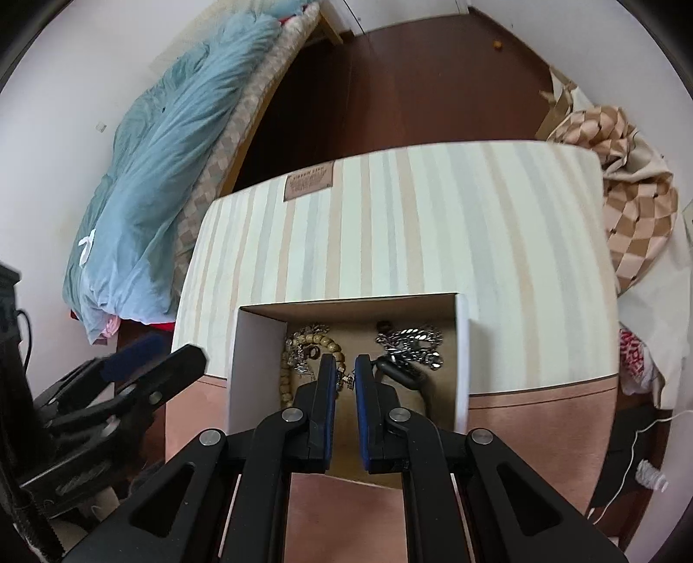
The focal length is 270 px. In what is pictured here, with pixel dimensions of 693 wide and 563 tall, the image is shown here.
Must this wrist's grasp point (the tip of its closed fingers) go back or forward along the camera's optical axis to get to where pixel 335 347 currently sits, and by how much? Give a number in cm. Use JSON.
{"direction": "forward", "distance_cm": 11.0}

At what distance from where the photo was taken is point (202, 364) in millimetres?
124

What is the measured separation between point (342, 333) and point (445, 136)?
2.882 ft

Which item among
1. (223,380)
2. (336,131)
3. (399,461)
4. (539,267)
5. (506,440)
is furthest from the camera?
(336,131)

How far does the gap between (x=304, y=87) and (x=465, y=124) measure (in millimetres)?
1110

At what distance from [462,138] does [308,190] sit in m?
0.749

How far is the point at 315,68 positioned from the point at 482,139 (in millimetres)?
1383

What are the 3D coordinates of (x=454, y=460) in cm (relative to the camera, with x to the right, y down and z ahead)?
(3.1, 4.6, 5.9)

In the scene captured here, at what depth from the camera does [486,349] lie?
0.188m

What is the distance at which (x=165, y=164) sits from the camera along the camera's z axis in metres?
0.398

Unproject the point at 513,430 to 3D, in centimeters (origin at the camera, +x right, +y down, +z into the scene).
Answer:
(13.3, 10.7, 15.9)

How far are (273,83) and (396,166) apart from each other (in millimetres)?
770

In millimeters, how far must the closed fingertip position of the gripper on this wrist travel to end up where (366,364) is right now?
22

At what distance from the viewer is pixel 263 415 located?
229 mm

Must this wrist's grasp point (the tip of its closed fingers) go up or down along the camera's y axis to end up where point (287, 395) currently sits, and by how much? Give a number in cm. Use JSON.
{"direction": "down", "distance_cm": 6.4}

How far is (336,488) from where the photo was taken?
206mm

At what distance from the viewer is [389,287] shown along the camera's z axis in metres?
0.240

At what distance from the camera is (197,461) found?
0.168ft

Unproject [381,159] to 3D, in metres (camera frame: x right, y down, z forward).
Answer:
(0.044, -0.158, 0.283)

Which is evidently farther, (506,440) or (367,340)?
(367,340)

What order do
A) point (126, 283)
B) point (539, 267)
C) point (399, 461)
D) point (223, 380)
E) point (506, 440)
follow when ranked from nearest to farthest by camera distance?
1. point (399, 461)
2. point (506, 440)
3. point (539, 267)
4. point (223, 380)
5. point (126, 283)

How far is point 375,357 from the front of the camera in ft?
0.739

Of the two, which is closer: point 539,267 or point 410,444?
point 410,444

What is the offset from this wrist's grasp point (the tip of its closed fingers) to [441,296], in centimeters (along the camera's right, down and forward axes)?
(5.5, -3.5, 2.0)

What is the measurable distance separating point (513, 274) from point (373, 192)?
16.7cm

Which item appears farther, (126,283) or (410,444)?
(126,283)

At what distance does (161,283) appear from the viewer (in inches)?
15.90
